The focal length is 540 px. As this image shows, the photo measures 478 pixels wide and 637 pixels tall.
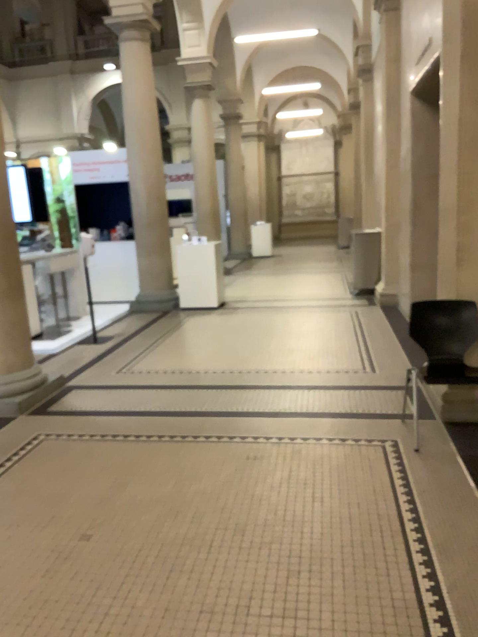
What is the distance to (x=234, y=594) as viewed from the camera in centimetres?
208

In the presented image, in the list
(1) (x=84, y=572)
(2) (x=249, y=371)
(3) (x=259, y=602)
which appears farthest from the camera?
(2) (x=249, y=371)

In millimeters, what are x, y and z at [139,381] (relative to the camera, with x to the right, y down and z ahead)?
(-866, 609, 4719)

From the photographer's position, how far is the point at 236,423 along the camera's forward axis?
3.74m

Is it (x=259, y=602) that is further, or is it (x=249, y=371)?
(x=249, y=371)

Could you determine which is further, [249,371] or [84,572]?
[249,371]

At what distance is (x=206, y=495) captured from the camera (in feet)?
9.22

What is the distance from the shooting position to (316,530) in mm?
2457

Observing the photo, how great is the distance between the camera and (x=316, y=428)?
11.8 ft

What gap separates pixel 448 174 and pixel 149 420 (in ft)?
8.99

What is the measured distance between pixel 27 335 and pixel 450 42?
401 centimetres

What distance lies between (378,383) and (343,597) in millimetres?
2466

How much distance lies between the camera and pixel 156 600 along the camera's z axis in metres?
2.07

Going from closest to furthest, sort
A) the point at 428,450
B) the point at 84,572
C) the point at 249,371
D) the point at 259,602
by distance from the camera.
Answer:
the point at 259,602, the point at 84,572, the point at 428,450, the point at 249,371

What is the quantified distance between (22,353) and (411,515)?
3325 millimetres

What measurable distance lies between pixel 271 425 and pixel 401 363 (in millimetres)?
1719

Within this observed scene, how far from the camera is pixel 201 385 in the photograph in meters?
4.56

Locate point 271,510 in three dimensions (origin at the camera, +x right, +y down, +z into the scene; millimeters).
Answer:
(165, 978, 2639)

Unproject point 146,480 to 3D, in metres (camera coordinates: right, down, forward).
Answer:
(-0.51, 0.94, 3.00)

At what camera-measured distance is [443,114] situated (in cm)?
370

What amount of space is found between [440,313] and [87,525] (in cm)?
244

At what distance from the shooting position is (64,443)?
11.6 ft

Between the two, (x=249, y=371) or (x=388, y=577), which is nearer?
(x=388, y=577)
